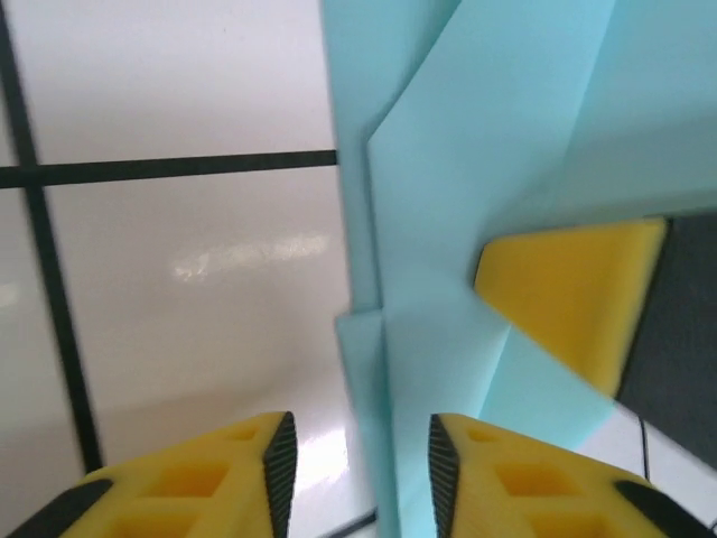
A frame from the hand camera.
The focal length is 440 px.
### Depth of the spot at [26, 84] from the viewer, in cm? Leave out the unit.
8.3

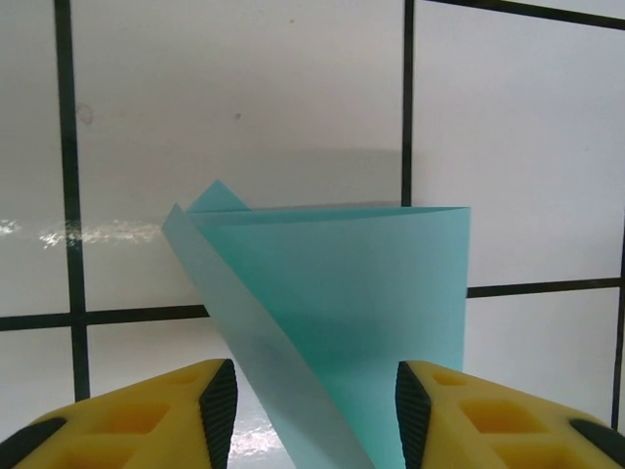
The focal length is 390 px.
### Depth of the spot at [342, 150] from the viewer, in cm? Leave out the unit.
12.2

